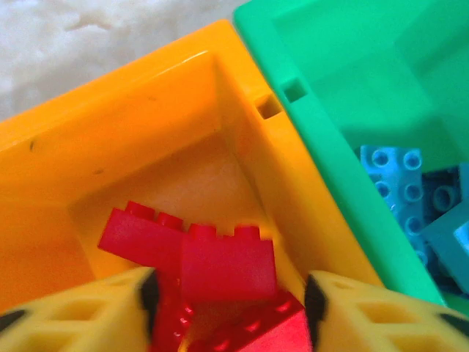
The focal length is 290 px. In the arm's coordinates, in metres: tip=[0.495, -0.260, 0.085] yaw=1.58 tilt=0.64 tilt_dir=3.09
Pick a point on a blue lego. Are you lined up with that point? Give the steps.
Blue lego: at (447, 235)
Where the gripper would land if lowered straight down: (230, 278)
Error right in the picture ≈ 0.088 m
Error up in the picture ≈ 0.015 m
Picture right, in the arm's axes = (cos(yaw), sin(yaw)) = (cos(1.58), sin(1.58)) = (-0.009, 1.000)
Picture up, in the arm's axes = (-sin(yaw), cos(yaw)) = (-1.000, -0.009)
Move = error right × picture right + error up × picture up = 0.088 × (-0.009, 1.000) + 0.015 × (-1.000, -0.009) = (-0.016, 0.088) m
New position = tip + move = (0.495, -0.260) + (-0.016, 0.088) = (0.479, -0.172) m
Length of the move = √((-0.016)² + 0.088²) = 0.089 m
Lined up (within 0.02 m)? 0.089 ≥ 0.02, so no
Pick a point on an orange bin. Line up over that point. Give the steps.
Orange bin: at (183, 132)
Where the gripper would land if lowered straight down: (230, 278)
Error right in the picture ≈ -0.022 m
Error up in the picture ≈ 0.065 m
Picture right, in the arm's axes = (cos(yaw), sin(yaw)) = (cos(1.58), sin(1.58)) = (-0.009, 1.000)
Picture up, in the arm's axes = (-sin(yaw), cos(yaw)) = (-1.000, -0.009)
Move = error right × picture right + error up × picture up = -0.022 × (-0.009, 1.000) + 0.065 × (-1.000, -0.009) = (-0.065, -0.023) m
New position = tip + move = (0.495, -0.260) + (-0.065, -0.023) = (0.430, -0.283) m
Length of the move = √((-0.065)² + (-0.023)²) = 0.069 m
Lined up before the move (within 0.02 m)? 0.069 ≥ 0.02, so no
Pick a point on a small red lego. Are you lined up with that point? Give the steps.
Small red lego: at (272, 326)
Where the gripper would land if lowered straight down: (230, 278)
Error right in the picture ≈ 0.020 m
Error up in the picture ≈ -0.024 m
Picture right, in the arm's axes = (cos(yaw), sin(yaw)) = (cos(1.58), sin(1.58)) = (-0.009, 1.000)
Picture up, in the arm's axes = (-sin(yaw), cos(yaw)) = (-1.000, -0.009)
Move = error right × picture right + error up × picture up = 0.020 × (-0.009, 1.000) + (-0.024) × (-1.000, -0.009) = (0.024, 0.020) m
New position = tip + move = (0.495, -0.260) + (0.024, 0.020) = (0.519, -0.240) m
Length of the move = √(0.024² + 0.020²) = 0.031 m
Lined up (within 0.02 m)? 0.031 ≥ 0.02, so no
